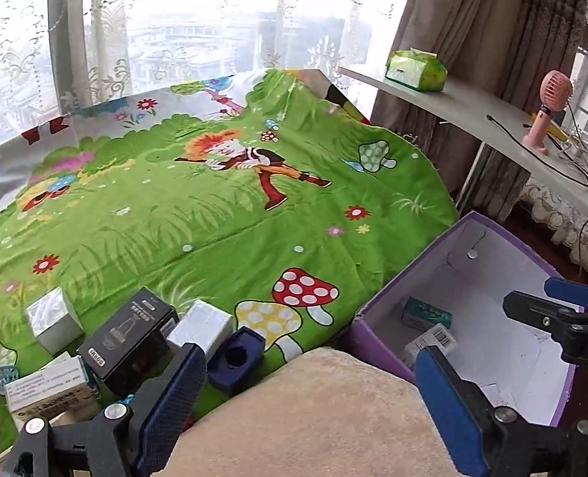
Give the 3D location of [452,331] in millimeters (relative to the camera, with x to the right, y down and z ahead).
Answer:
(227, 131, 401)

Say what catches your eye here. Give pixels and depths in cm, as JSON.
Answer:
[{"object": "purple box", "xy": [366, 338], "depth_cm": 27.1}, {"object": "beige cushion", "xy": [314, 461], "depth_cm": 13.3}, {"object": "black box", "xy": [129, 338], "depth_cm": 20.7}, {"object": "dark blue case", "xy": [237, 358], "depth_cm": 22.9}, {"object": "silver box", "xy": [52, 317], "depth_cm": 21.3}]

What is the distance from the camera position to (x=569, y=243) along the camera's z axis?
3.999 ft

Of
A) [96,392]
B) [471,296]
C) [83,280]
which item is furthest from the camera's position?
[471,296]

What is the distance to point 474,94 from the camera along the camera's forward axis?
2.594 feet

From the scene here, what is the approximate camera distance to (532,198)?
4.570ft

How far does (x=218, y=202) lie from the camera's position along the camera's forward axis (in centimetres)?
40.3

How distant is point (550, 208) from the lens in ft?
4.251

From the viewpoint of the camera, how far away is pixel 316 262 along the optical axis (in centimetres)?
33.7

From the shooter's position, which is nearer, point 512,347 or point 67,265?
point 67,265

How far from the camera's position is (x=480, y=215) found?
1.408 ft

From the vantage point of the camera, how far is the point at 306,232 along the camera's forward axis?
1.217 ft

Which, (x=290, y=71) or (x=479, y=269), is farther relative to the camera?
(x=290, y=71)

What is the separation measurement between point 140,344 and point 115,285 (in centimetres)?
11.0

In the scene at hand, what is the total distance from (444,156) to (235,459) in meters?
1.416

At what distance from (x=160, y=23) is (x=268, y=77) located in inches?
11.17

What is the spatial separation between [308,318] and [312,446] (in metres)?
0.147

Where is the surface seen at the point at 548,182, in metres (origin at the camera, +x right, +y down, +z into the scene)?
(0.449, -0.111, 0.423)
